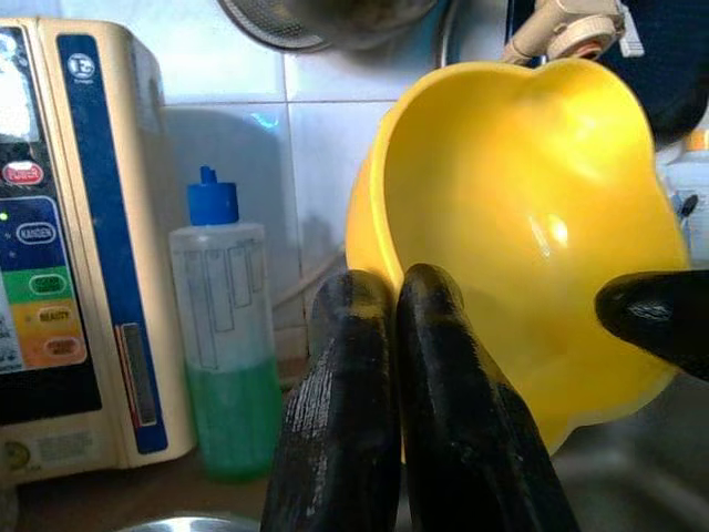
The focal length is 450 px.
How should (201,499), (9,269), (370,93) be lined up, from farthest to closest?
1. (370,93)
2. (201,499)
3. (9,269)

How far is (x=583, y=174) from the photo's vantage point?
180mm

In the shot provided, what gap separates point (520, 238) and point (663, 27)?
0.469 metres

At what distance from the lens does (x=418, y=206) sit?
0.168 m

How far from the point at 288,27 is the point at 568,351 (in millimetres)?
391

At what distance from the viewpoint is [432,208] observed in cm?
17.3

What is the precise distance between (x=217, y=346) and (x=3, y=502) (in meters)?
0.137

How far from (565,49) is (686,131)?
350 mm

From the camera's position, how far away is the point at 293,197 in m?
0.465

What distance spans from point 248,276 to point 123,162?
9.6cm

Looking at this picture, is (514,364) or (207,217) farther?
(207,217)

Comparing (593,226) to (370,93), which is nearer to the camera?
(593,226)

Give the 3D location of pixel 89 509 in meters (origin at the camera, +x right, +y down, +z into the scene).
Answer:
(-0.165, 0.150, 0.272)

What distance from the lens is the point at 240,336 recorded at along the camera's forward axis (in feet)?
0.921

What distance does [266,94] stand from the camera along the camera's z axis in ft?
1.458

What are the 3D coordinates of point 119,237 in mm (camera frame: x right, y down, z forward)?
(-138, -16, 256)

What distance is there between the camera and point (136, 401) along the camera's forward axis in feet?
0.910

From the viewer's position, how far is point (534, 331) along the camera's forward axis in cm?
17.4

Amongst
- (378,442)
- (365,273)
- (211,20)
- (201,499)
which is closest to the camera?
(378,442)

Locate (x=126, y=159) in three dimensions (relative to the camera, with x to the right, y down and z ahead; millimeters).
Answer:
(-130, -60, 251)

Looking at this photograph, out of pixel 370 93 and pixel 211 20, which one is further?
pixel 370 93

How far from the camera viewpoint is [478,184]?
0.183m
